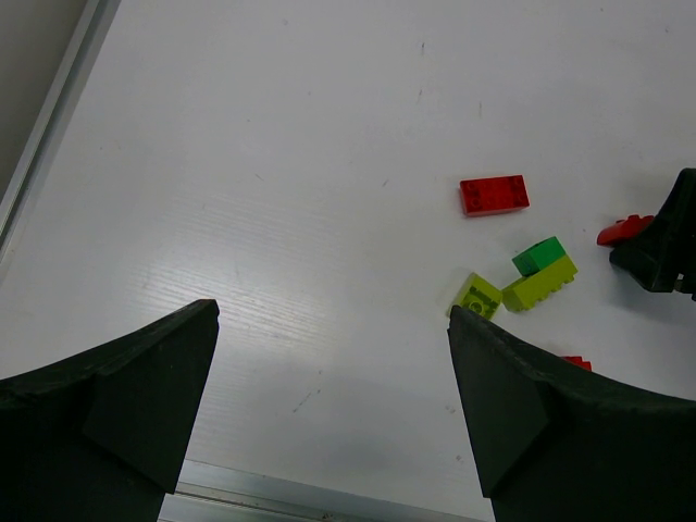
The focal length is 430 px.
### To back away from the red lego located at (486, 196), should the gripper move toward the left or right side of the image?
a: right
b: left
b

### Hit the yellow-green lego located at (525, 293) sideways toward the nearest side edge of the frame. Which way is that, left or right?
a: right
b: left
a

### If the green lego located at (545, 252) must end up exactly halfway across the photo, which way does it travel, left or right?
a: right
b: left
b

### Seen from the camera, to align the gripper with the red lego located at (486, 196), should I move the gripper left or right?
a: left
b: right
b

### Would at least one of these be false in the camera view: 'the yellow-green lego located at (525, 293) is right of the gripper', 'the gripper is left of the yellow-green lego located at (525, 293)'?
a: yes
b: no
b

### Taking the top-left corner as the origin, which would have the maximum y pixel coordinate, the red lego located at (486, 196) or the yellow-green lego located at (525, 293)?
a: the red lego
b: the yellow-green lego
b

